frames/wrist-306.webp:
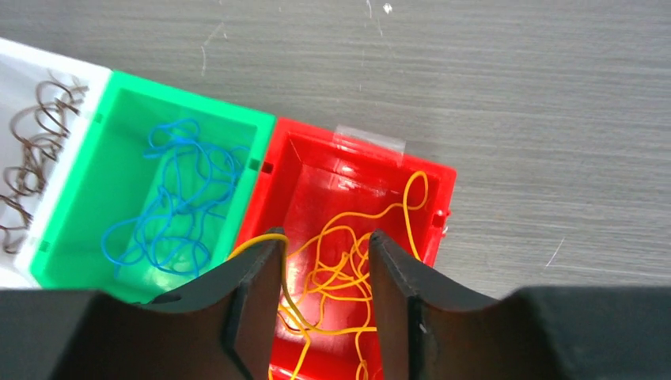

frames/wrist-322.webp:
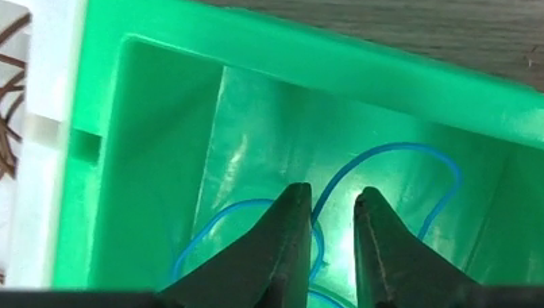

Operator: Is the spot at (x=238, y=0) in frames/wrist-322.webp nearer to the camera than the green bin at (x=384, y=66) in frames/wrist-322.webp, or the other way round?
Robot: the green bin at (x=384, y=66) in frames/wrist-322.webp
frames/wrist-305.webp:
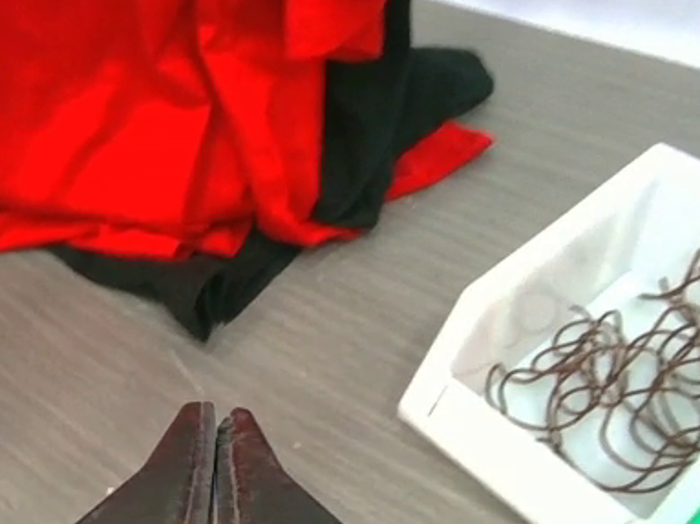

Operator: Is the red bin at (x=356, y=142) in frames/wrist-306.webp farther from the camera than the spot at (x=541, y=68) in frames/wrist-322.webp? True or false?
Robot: true
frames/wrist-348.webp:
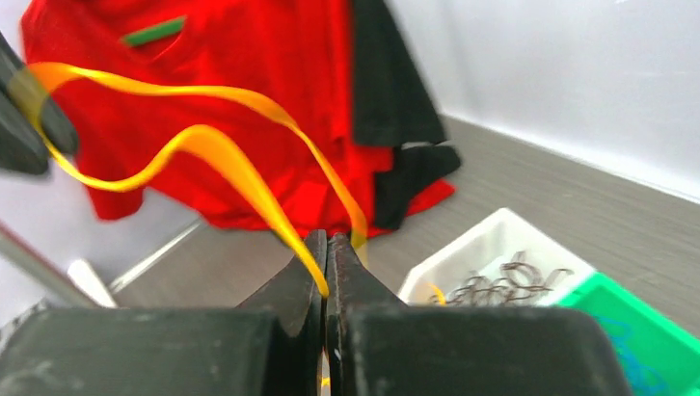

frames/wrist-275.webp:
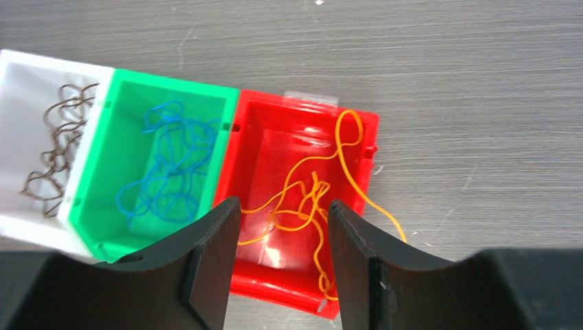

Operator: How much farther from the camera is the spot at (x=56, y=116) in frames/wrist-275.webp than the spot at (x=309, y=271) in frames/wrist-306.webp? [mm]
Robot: 59 mm
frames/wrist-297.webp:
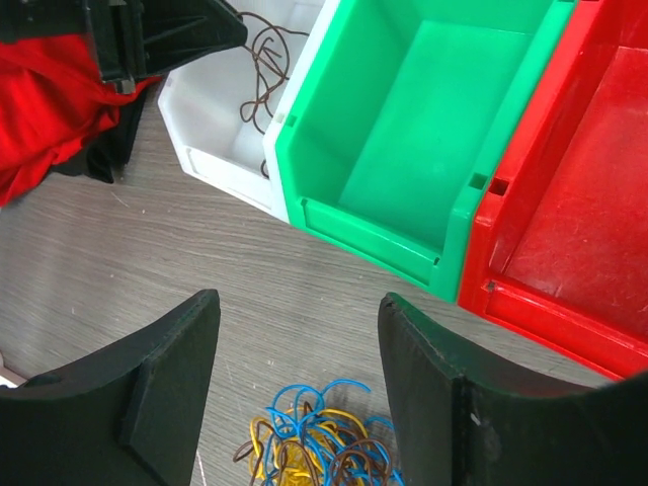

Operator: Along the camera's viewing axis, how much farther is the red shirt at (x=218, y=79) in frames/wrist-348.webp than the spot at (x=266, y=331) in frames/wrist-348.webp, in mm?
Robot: roughly 433 mm
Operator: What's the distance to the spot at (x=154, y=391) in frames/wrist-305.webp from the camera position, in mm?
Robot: roughly 412 mm
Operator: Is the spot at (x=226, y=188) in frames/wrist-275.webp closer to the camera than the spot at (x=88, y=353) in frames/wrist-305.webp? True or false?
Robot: true
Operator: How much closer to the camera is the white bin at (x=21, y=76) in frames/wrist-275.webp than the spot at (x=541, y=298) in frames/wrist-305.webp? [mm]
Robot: 105 mm
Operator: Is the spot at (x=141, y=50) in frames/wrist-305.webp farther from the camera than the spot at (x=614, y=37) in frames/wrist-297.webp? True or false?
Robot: true
